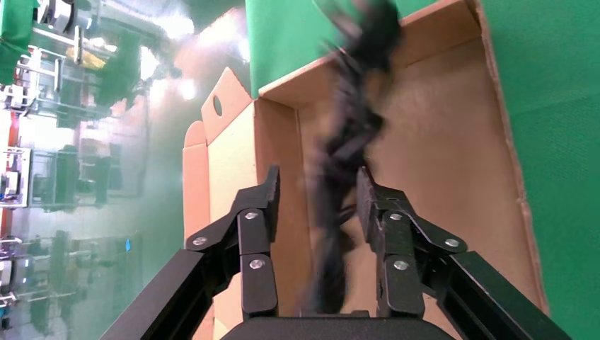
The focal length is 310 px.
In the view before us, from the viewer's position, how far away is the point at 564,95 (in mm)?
182

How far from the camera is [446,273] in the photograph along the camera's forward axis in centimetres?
10.3

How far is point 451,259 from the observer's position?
10.0 cm

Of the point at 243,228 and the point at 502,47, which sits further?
the point at 502,47

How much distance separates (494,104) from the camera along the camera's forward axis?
20.4 centimetres

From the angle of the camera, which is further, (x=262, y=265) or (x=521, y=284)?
(x=521, y=284)

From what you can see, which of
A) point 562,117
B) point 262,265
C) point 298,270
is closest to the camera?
point 262,265

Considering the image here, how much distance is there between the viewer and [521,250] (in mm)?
191

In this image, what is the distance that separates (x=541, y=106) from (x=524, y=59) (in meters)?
0.033

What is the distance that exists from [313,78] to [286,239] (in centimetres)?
14.7

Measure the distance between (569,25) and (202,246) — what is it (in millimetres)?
238

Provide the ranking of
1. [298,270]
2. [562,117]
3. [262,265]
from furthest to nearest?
[298,270] > [562,117] > [262,265]

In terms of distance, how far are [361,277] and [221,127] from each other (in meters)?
0.249

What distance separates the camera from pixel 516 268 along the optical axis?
0.192 m

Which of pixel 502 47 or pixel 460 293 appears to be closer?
pixel 460 293

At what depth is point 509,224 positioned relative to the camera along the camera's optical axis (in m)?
0.196

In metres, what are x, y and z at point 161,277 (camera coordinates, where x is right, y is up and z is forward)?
(-0.041, -0.031, 0.090)

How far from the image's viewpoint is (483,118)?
0.208 meters

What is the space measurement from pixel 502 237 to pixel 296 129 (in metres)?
0.196

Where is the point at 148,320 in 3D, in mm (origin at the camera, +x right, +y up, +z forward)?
(-38, -37, 76)

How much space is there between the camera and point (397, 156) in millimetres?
245

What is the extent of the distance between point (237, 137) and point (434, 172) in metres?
0.226

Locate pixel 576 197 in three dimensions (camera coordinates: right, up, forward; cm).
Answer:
(15.9, -1.4, 17.6)
